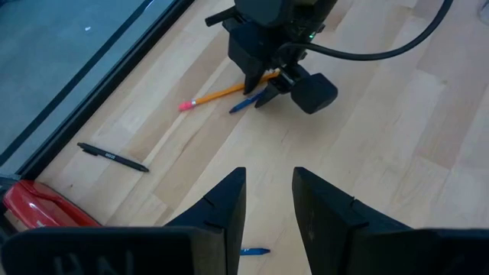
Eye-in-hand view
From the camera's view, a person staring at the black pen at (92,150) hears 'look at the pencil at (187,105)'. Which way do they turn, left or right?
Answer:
Right
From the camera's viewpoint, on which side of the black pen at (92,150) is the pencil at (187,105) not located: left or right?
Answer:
Left
